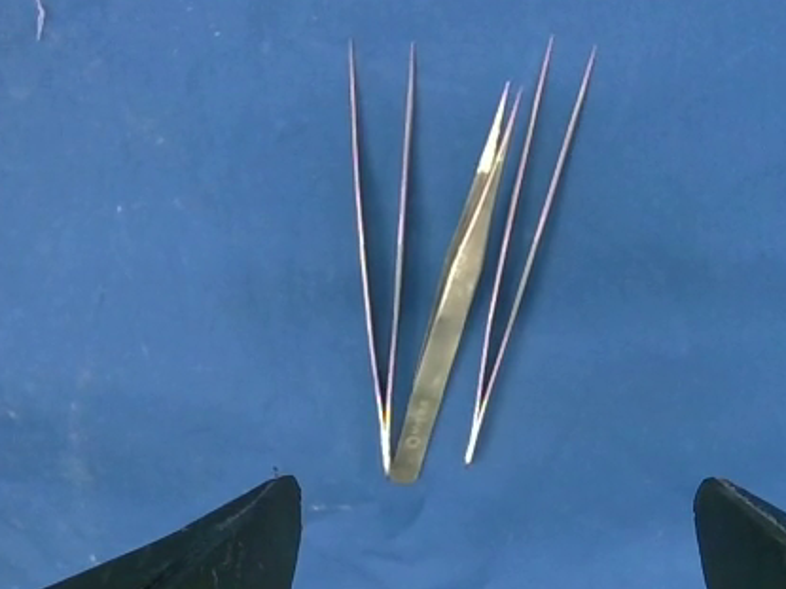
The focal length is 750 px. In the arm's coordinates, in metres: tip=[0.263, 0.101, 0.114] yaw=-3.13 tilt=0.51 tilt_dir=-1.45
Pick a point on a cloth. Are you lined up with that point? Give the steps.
Cloth: pixel (124, 338)
Spot straight below the gripper: (517, 356)
Error right in the picture ≈ -0.128 m
Error up in the picture ≈ 0.004 m
Picture right, in the arm's axes = (cos(yaw), sin(yaw)) = (cos(-3.13), sin(-3.13)) = (-1.000, -0.012)
Picture up, in the arm's axes = (-sin(yaw), cos(yaw)) = (0.012, -1.000)
Move = error right * picture right + error up * picture up = -0.128 * (-1.000, -0.012) + 0.004 * (0.012, -1.000) = (0.128, -0.002) m
Target = tip + move = (0.263, 0.101) + (0.128, -0.002) = (0.391, 0.099) m
Length of the move = sqrt(0.128^2 + (-0.002)^2) = 0.128 m
Lined up (within 0.02 m)? 0.128 >= 0.02, so no
